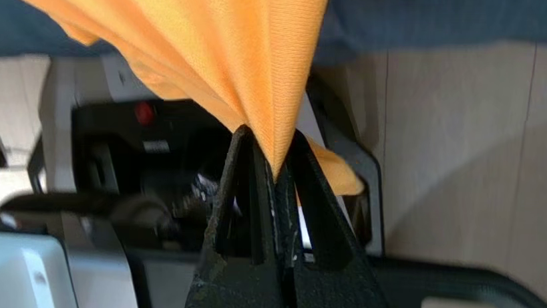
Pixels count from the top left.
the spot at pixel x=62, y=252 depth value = 31 cm
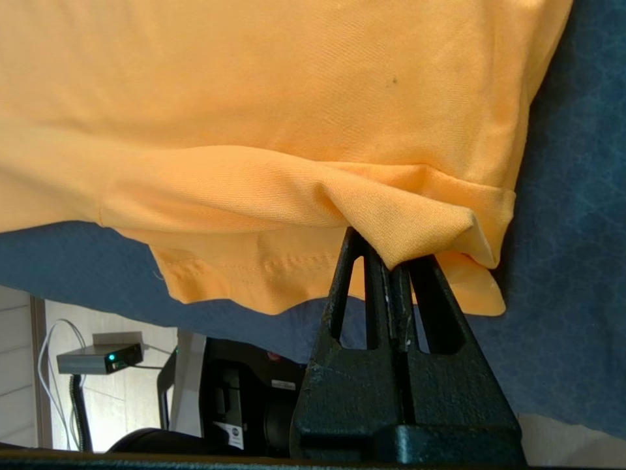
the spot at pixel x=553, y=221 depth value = 12 cm
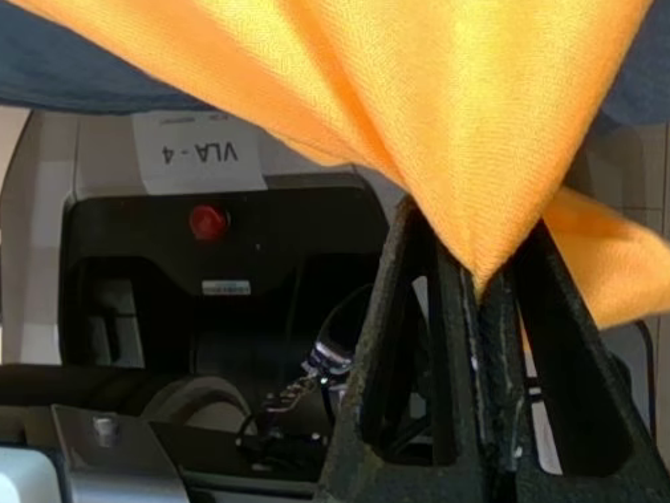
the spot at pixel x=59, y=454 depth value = 35 cm
